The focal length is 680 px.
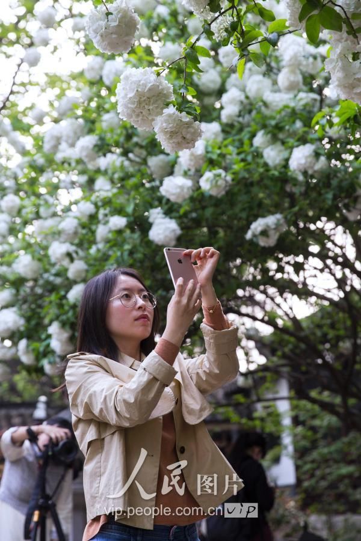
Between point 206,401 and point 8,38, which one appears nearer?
point 206,401

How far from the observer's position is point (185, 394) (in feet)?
7.18

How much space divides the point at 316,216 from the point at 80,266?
6.31 ft

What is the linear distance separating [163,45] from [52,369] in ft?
9.30

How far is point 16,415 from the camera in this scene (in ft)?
41.8

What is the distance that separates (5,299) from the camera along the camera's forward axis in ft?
21.2

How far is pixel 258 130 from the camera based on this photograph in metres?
4.99

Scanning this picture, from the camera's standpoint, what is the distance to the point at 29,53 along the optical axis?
6.55 m

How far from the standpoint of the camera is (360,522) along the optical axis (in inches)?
398

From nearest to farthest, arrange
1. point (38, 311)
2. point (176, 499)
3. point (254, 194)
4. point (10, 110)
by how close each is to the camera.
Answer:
point (176, 499)
point (254, 194)
point (38, 311)
point (10, 110)

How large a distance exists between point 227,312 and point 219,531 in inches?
71.6

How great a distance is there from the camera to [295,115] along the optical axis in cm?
483

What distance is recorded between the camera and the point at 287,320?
8.22 m

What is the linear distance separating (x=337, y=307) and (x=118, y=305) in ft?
15.3

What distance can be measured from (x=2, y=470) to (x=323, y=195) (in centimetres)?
352

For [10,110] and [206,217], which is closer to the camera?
[206,217]

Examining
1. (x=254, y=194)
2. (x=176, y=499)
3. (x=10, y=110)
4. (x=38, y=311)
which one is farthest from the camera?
(x=10, y=110)

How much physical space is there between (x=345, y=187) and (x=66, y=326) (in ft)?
8.12

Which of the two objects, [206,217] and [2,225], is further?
[2,225]

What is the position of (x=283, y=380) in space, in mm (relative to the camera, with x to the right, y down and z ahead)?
(1918, 2053, 12734)

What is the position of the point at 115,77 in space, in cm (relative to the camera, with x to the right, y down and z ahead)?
(-50, -147, 521)

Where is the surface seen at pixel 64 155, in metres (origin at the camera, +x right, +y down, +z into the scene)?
(-1.05, -1.04, 6.12)

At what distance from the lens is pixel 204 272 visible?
2.14m
